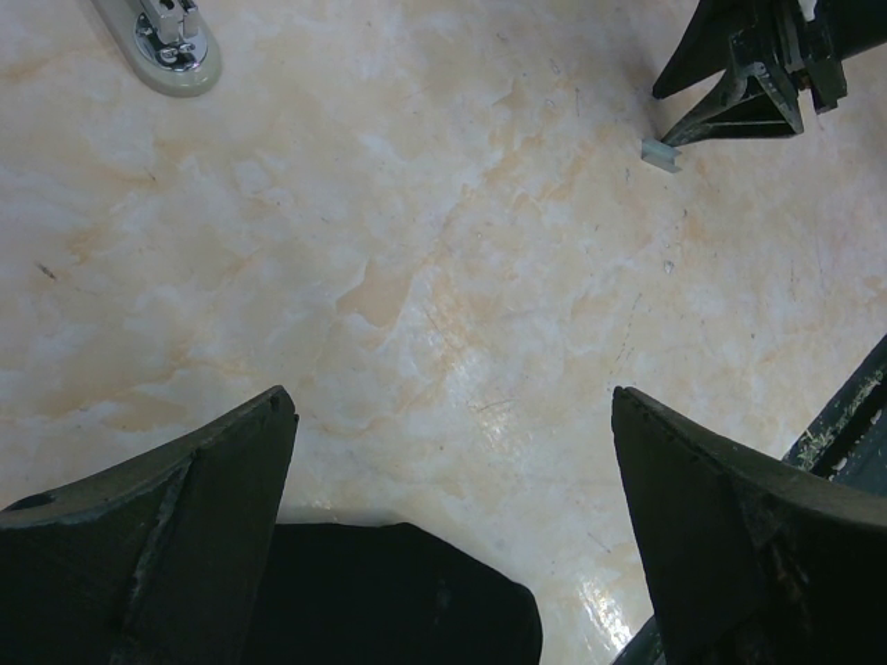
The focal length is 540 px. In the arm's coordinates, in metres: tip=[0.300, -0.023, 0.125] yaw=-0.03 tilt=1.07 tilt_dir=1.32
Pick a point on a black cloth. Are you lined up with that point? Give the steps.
Black cloth: at (349, 595)
Spot straight below the gripper: (364, 411)
Gap right in the image ≈ -0.008 m
Gap up in the image ≈ -0.078 m
Image right, in the arm's axes = (cos(yaw), sin(yaw)) = (cos(-0.03), sin(-0.03)) = (1.000, -0.030)
Image up, in the arm's axes = (-sin(yaw), cos(yaw)) = (0.030, 1.000)
Move = gap right · image right + gap up · image up = -0.008 · (1.000, -0.030) + (-0.078) · (0.030, 1.000) = (-0.010, -0.078) m
Goal = tip + move = (0.300, -0.023) + (-0.010, -0.078) = (0.290, -0.101) m
Distance to move = √((-0.010)² + (-0.078)²) = 0.079 m
Lined up (within 0.02 m)? 0.079 ≥ 0.02, so no
